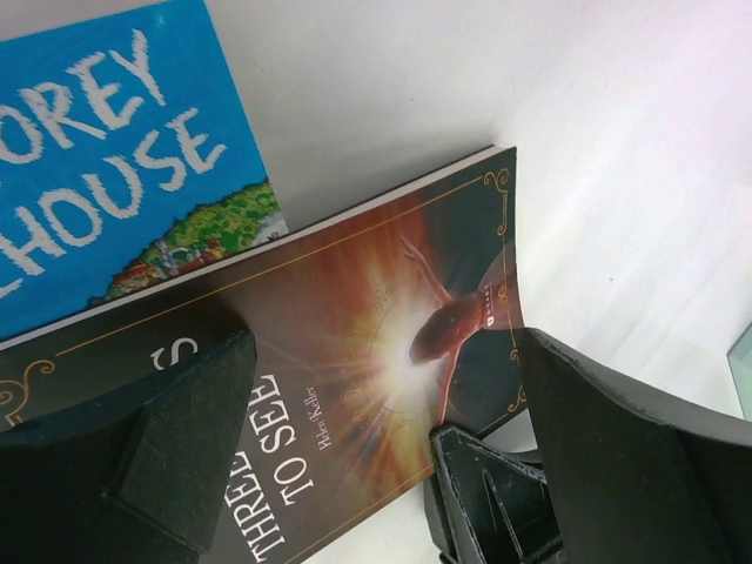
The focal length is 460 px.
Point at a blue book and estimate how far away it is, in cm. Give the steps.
Pixel: (134, 179)
Opposite edges: (59, 28), (145, 289)
Apparent span = √((145 − 59)² + (289 − 28)²) = 275 px
Physical span ≈ 7.0 cm
Depth = focal length × physical span / apparent span = 460 × 7.0 / 275 = 11.7 cm
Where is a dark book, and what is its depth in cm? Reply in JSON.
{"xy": [382, 314], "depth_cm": 18.2}
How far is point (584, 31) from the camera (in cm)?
21.3
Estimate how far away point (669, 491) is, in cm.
6.8
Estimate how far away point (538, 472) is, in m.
0.252
